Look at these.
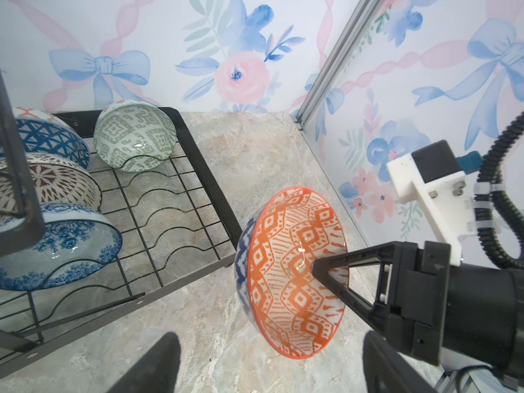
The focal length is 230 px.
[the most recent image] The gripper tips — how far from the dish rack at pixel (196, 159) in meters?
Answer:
0.372 m
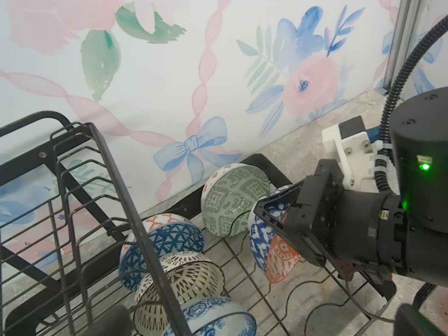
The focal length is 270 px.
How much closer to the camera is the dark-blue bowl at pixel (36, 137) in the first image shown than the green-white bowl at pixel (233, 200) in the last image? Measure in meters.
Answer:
0.202 m
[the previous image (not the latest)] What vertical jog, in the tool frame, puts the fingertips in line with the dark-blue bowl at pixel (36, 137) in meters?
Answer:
0.040 m up
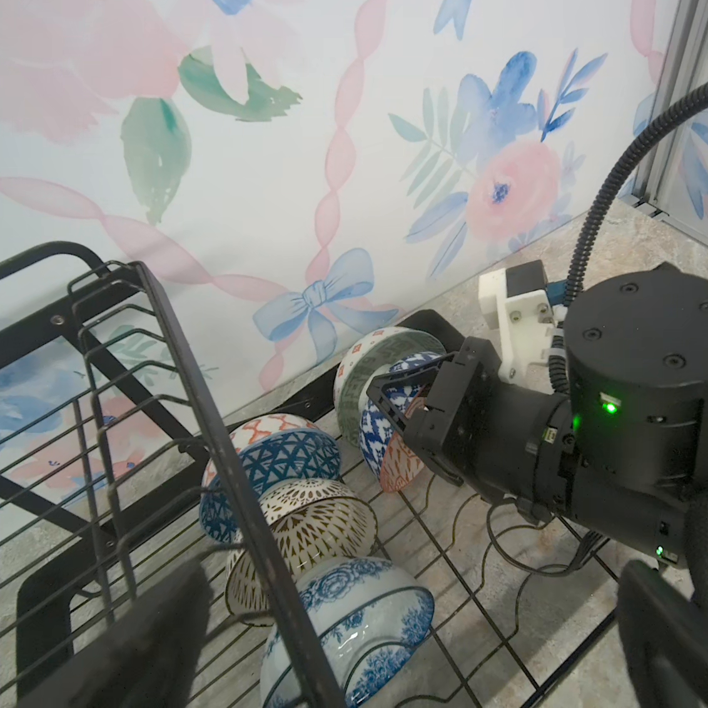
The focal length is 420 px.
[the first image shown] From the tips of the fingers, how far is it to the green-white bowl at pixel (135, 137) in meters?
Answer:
0.428 m
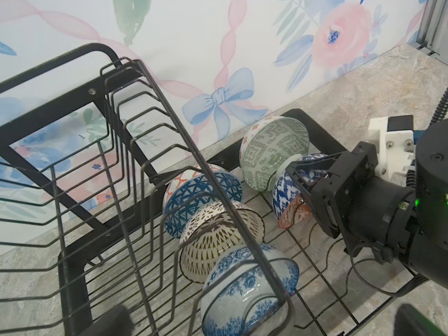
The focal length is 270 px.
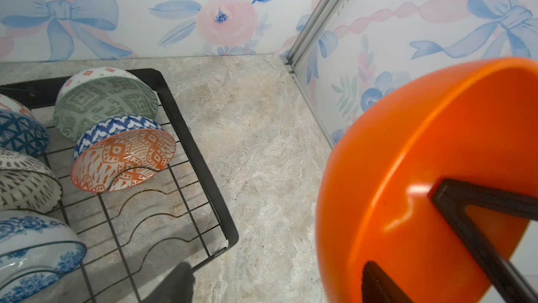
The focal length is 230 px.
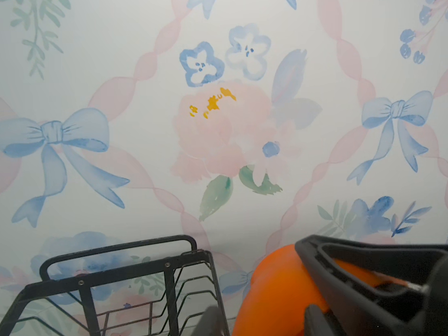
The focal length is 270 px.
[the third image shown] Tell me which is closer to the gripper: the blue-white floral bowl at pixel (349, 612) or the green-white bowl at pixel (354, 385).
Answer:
the blue-white floral bowl
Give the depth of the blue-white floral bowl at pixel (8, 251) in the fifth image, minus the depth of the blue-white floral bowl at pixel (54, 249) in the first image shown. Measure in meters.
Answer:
-0.109 m
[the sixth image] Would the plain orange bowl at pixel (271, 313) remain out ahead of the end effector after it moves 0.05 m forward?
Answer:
no
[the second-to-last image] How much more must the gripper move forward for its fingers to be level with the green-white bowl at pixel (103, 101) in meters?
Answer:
0.278 m
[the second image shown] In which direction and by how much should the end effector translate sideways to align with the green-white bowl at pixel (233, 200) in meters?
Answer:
0.045 m left
